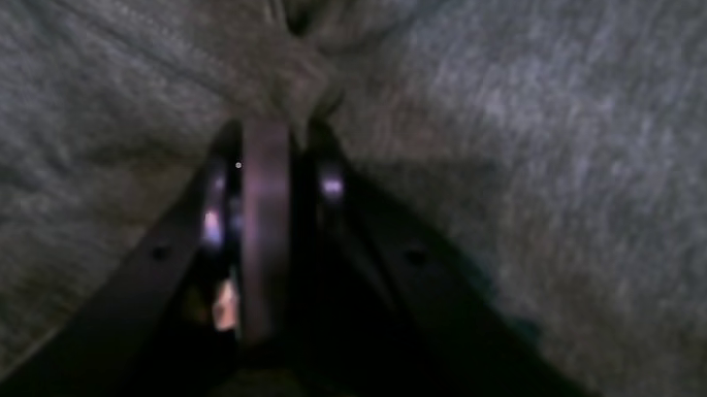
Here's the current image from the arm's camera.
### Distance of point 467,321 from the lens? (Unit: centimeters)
7.2 centimeters

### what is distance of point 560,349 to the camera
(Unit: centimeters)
11.6 centimeters

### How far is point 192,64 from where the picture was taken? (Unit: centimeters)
11.7 centimeters

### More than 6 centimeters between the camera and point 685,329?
yep

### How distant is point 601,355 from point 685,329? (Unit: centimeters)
1.5 centimeters

